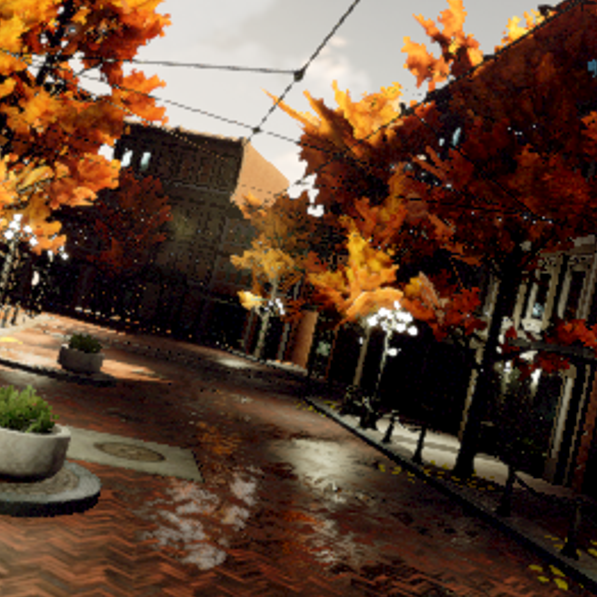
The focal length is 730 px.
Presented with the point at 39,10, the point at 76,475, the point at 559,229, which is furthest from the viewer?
the point at 559,229

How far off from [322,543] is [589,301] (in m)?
12.2

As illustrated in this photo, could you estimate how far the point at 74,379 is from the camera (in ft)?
55.4

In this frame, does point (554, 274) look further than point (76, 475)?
Yes

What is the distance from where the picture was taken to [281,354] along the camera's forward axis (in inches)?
1872

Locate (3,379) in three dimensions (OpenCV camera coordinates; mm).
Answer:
(-5927, 1622, 15114)

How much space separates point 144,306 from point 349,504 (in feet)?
143

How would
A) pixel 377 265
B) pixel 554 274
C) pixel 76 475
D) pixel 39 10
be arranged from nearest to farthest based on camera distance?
1. pixel 76 475
2. pixel 39 10
3. pixel 554 274
4. pixel 377 265

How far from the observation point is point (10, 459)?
7.65 metres

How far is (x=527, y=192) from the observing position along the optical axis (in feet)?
46.5

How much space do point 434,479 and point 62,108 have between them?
47.5 feet

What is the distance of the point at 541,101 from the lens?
1342 cm

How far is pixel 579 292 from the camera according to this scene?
19031mm

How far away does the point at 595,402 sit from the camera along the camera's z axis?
17.7 meters

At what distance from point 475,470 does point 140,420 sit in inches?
306

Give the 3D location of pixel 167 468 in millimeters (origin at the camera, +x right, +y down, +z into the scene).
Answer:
(-1848, 2428, 10641)

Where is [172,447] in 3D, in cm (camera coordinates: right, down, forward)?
(-204, 244, 1217)

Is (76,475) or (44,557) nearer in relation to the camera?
(44,557)

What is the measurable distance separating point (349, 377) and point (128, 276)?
22250 mm

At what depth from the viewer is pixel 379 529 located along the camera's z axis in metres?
10.0

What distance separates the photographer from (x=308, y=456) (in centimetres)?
1449

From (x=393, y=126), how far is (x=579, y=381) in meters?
11.7

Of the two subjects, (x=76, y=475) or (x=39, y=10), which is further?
(x=39, y=10)
